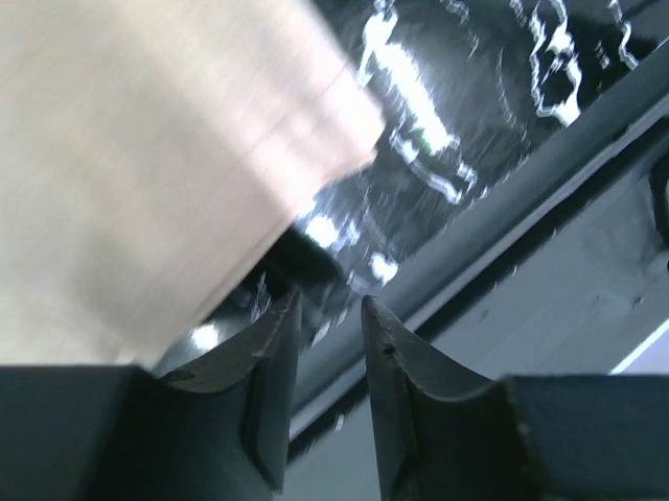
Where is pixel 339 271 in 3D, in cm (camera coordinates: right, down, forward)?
(0.1, 0.7, 15.8)

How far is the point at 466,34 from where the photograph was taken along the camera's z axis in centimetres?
14.5

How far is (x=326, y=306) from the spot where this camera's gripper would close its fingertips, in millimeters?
12

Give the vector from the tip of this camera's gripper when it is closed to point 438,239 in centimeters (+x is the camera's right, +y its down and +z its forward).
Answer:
(4.5, -2.6, 2.3)

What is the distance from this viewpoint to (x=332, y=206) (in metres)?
0.148

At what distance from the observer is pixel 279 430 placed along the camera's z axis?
92 mm

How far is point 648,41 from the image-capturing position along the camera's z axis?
6.96 inches

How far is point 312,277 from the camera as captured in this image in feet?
0.508

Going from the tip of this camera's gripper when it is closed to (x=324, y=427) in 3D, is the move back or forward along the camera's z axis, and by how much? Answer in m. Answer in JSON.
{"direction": "forward", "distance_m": 0.035}

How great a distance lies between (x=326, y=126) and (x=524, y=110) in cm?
8.6

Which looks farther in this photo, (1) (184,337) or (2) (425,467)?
(1) (184,337)

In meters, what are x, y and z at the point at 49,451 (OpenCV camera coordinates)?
(-0.021, 0.014, 0.029)

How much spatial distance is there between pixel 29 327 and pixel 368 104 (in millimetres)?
129

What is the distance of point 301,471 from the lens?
0.607ft

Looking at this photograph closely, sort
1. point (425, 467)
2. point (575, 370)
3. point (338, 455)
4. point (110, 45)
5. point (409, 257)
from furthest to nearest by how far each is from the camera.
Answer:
point (575, 370), point (338, 455), point (409, 257), point (110, 45), point (425, 467)

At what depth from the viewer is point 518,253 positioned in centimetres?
19.3

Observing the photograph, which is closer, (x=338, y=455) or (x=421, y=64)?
(x=421, y=64)

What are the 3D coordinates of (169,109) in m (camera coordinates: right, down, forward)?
(-0.048, -0.042, 0.118)

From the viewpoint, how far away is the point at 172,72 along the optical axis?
115 millimetres

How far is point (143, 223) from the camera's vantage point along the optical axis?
124 mm

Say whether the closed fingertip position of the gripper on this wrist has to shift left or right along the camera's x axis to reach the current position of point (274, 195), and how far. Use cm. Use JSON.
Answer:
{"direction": "left", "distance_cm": 1.9}

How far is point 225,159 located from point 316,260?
0.162 feet

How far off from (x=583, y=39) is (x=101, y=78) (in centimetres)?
17.8

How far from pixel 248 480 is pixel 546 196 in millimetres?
182

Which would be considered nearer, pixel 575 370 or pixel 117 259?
pixel 117 259

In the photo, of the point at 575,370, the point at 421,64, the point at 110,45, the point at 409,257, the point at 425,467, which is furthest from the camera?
the point at 575,370

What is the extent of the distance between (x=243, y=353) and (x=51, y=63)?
9.0 cm
